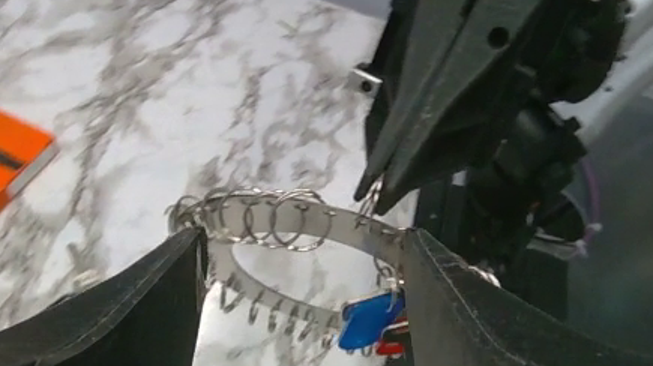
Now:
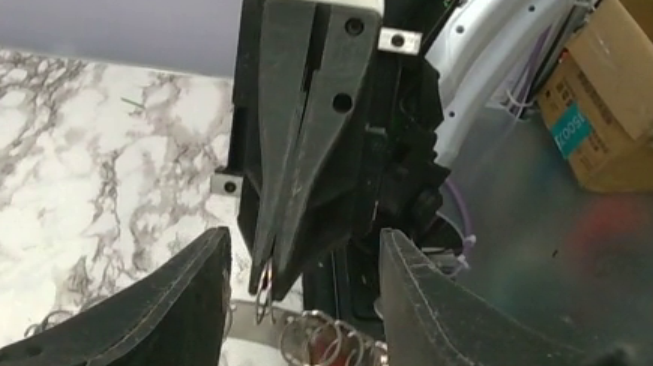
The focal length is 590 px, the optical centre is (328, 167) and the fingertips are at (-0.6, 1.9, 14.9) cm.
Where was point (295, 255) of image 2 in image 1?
[407, 176]
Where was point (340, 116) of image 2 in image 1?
[491, 51]
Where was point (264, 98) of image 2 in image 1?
[421, 13]
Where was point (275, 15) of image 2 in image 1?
out of view
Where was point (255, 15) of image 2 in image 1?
out of view
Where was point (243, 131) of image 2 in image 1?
[393, 36]
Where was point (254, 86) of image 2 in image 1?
out of view
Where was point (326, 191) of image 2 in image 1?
[456, 120]
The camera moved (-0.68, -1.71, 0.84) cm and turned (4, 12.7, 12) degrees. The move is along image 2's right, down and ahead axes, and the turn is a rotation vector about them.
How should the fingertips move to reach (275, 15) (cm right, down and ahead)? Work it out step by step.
Match in image 1: out of view, so can't triangulate
Depth ≈ 24.3 cm
Right of the camera = (x − centre x) × depth / focal length = (275 − 328) × 24.3 / 590 = -2.2 cm
Down from the camera = (y − centre y) × depth / focal length = (15 − 167) × 24.3 / 590 = -6.3 cm
Offset = (right, down, depth) − fingertips = (-2.2, -6.3, 24.3) − (-0.6, 1.9, 14.9) = (-1.6, -8.2, 9.4) cm
Between the fingers? no
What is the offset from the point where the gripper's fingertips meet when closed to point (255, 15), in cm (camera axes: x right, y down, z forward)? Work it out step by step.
Match in image 1: out of view, so can't triangulate
Depth ≈ 25.5 cm
Right of the camera = (x − centre x) × depth / focal length = (255 − 328) × 25.5 / 590 = -3.2 cm
Down from the camera = (y − centre y) × depth / focal length = (15 − 167) × 25.5 / 590 = -6.6 cm
Offset = (right, down, depth) − fingertips = (-3.2, -6.6, 25.5) − (-0.6, 1.9, 14.9) = (-2.6, -8.5, 10.6) cm
Between the fingers? no
